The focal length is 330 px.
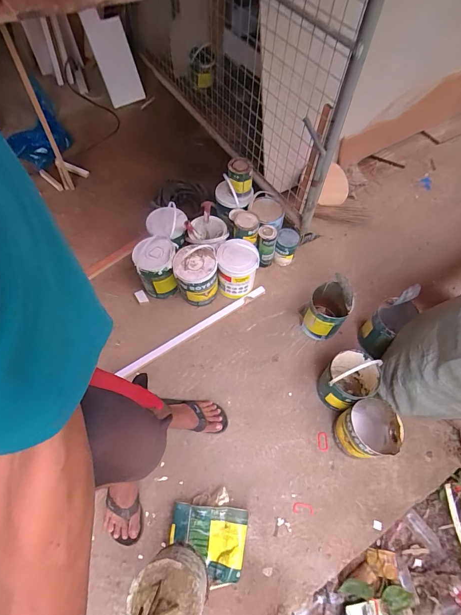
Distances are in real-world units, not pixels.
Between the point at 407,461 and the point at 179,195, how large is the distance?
1545mm

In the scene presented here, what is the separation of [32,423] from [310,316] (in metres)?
1.12

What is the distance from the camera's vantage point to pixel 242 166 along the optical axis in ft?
4.49

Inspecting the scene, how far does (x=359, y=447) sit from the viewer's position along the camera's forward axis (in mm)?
1013

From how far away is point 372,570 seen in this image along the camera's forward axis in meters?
1.08

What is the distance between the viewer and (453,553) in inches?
43.25

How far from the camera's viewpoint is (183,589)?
71.0 centimetres

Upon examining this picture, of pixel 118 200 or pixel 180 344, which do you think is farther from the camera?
pixel 118 200

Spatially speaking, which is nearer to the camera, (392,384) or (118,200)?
(392,384)

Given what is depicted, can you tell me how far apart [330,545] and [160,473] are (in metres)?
0.59

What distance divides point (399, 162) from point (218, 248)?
1.19m

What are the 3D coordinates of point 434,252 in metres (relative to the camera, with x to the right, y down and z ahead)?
(1.006, -0.271, 1.621)

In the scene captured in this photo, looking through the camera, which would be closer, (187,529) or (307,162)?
(187,529)

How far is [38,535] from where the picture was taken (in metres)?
0.25

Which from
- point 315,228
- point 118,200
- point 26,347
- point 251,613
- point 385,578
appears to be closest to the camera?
point 26,347

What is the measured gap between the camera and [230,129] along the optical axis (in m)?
1.62

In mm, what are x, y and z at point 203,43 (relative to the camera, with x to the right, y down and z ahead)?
(-128, -1261, 1590)

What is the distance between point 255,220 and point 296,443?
34.27 inches

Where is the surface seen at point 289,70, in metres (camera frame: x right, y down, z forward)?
(0.205, -0.817, 1.145)

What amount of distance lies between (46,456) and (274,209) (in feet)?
4.42

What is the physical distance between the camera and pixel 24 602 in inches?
9.37

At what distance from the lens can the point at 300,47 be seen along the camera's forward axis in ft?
3.43

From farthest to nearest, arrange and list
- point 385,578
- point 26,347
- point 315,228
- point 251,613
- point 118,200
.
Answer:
point 118,200 → point 315,228 → point 385,578 → point 251,613 → point 26,347
